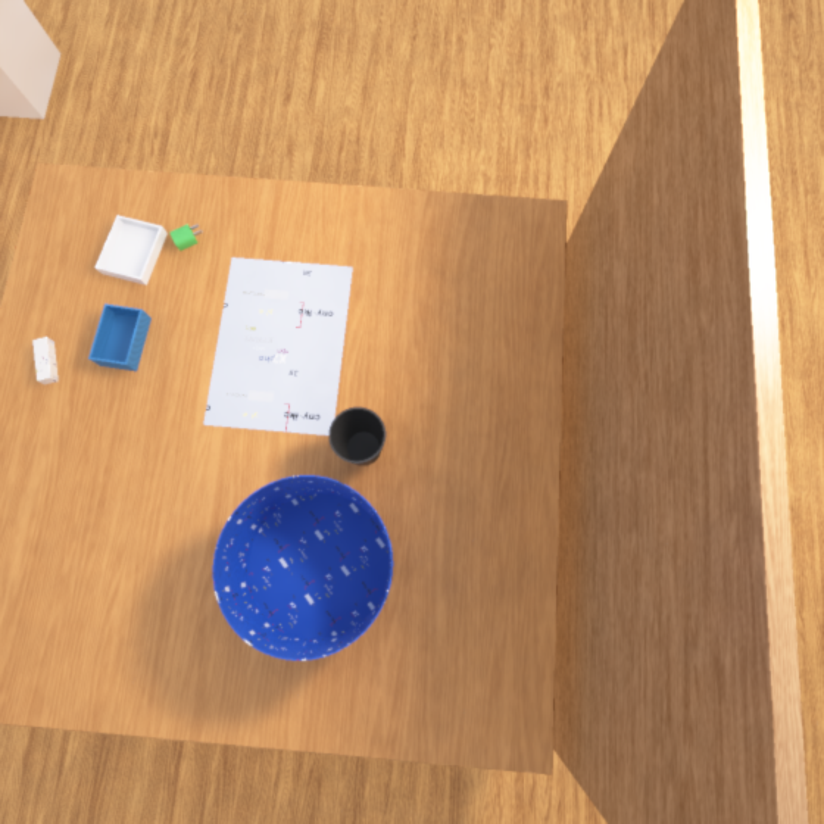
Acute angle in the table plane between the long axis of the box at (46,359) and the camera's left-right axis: 77 degrees
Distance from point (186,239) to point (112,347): 220 mm
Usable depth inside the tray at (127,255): 19 mm
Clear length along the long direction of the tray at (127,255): 95 mm
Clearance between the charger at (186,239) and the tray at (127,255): 17 mm
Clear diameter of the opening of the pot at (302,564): 231 mm
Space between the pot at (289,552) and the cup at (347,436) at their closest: 33 mm
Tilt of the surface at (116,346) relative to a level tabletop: 0 degrees
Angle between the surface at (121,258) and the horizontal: 0 degrees
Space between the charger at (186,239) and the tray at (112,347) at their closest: 127 mm
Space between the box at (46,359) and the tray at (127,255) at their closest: 140 mm
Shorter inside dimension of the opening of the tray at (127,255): 76 mm
